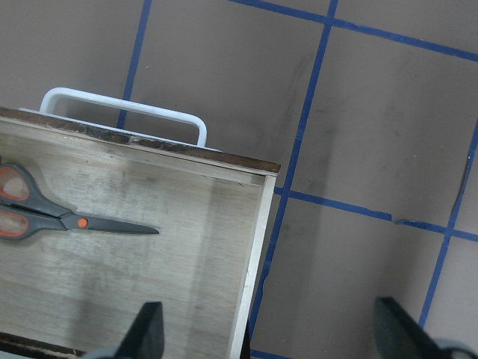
how far left or right do the fingers have to go to be in line with the white handle seen at column 55, row 93 From here, 20.1 cm to the left.
What is the forward (approach-axis) distance from the jaw tips to the white handle seen at column 55, row 93? Approx. 20.4 cm.
In camera terms, does the TCP go up or down to point at the white handle seen at column 55, row 93? Head up to aim at the white handle seen at column 55, row 93.
